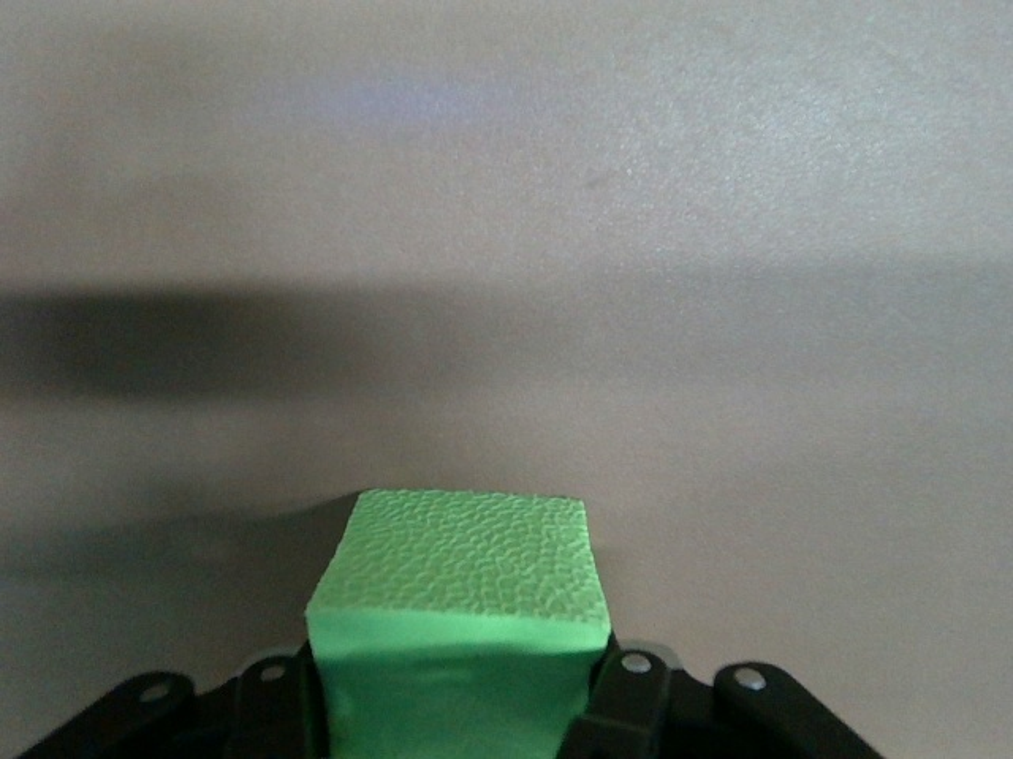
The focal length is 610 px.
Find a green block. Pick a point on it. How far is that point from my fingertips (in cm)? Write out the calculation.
Where the fingertips would meet: pixel (470, 604), depth ~ 16.4 cm
Green block: pixel (459, 615), depth ~ 11.1 cm
Forward = object depth - fingertip depth = 11.1 - 16.4 = -5.3 cm
Right of the fingertips ~ 0.2 cm
Down from the fingertips ~ -1.7 cm
Distance = sqrt(forward**2 + right**2 + down**2) = sqrt((-5.3)**2 + 0.2**2 + (-1.7)**2) = 5.6 cm
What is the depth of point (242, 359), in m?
0.157
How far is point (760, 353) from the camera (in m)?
0.161
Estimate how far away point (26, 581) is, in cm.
17.0
